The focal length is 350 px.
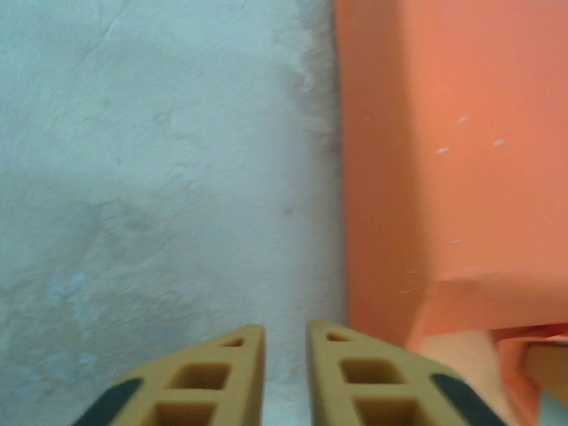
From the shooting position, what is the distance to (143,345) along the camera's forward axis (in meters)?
0.144

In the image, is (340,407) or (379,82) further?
(379,82)

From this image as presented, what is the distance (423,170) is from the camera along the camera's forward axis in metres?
0.128

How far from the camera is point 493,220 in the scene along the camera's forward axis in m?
0.126

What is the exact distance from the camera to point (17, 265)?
0.141 meters

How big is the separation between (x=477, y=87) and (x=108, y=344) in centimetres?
18.8

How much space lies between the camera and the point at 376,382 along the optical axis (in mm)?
73

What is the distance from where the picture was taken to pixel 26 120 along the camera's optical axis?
160 millimetres

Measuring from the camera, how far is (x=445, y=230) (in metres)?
0.120

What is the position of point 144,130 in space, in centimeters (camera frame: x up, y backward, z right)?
(4.1, -17.5, -6.9)

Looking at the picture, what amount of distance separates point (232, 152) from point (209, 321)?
86 millimetres

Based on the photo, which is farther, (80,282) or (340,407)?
(80,282)

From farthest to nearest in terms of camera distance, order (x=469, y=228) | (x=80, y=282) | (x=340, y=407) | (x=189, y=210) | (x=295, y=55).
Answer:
(x=295, y=55), (x=189, y=210), (x=80, y=282), (x=469, y=228), (x=340, y=407)

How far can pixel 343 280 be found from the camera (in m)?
0.179

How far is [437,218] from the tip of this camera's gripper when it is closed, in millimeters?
69

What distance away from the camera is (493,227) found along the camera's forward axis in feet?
0.410

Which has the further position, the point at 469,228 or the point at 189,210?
the point at 189,210

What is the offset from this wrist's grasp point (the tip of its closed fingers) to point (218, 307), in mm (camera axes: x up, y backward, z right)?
(-10, -64, -29)

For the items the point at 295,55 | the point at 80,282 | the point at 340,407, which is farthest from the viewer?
the point at 295,55

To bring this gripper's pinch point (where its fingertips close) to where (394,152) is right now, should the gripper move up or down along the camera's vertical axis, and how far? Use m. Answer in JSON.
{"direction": "up", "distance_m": 0.058}

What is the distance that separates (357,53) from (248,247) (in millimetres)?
121

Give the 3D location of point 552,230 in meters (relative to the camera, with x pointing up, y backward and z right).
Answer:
(-0.007, -0.131, 0.104)

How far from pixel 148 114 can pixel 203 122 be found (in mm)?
28

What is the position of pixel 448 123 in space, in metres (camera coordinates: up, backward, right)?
(0.034, -0.135, 0.066)

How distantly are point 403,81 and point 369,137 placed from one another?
0.030m

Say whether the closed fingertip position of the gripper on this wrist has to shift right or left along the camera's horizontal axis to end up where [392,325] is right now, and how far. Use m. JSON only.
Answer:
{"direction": "right", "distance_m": 0.043}

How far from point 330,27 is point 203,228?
165 millimetres
